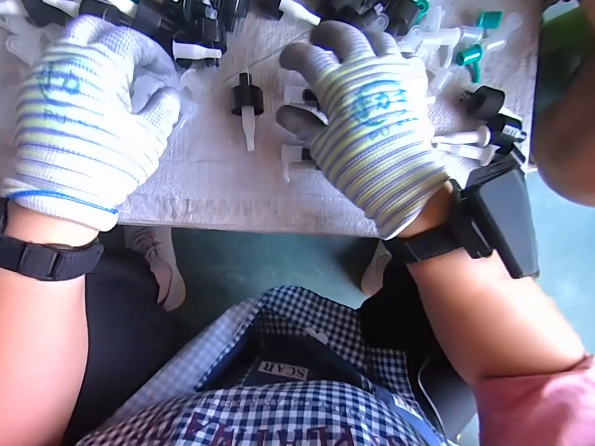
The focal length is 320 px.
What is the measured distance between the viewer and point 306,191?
12.98 inches

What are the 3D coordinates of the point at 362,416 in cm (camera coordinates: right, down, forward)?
(4.4, 13.0, 21.3)

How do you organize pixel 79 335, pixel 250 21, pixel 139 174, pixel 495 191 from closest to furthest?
1. pixel 495 191
2. pixel 139 174
3. pixel 79 335
4. pixel 250 21

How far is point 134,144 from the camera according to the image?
0.218 meters

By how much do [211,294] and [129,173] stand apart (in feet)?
1.766

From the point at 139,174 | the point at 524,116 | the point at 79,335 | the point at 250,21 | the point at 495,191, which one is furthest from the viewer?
the point at 524,116

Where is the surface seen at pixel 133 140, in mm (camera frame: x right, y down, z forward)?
(-113, -57, 217)

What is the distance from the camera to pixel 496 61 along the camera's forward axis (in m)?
0.341

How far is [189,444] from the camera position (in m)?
0.185

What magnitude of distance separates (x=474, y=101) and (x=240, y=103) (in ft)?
0.798

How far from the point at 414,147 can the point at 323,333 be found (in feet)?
0.876

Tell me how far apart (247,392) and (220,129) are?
237 mm

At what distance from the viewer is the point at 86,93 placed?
19.1cm

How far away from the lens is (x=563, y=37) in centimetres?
79.0

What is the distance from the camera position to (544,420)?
19.8cm

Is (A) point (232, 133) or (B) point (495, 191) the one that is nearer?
(B) point (495, 191)

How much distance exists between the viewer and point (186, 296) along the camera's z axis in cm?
70.1

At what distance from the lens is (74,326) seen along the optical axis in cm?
23.9

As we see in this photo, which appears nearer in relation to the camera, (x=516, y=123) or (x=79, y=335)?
(x=79, y=335)

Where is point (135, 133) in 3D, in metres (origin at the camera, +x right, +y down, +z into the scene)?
(-0.112, -0.062, 0.219)

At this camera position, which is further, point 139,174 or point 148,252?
point 148,252

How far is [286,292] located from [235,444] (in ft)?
0.752

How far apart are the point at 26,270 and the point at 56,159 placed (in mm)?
71
